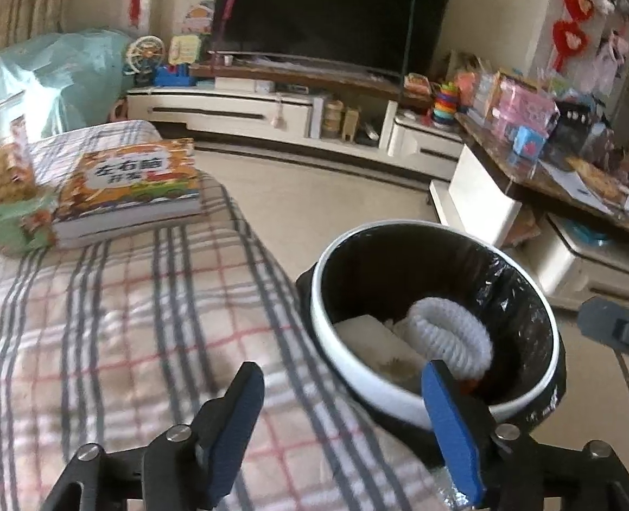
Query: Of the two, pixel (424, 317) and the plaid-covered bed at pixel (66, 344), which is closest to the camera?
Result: the plaid-covered bed at pixel (66, 344)
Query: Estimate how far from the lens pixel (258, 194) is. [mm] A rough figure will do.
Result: 1399 mm
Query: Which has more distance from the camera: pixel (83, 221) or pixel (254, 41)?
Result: pixel (254, 41)
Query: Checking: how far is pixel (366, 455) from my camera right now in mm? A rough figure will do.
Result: 158 mm
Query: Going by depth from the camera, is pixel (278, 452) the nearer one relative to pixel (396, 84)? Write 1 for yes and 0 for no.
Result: 1
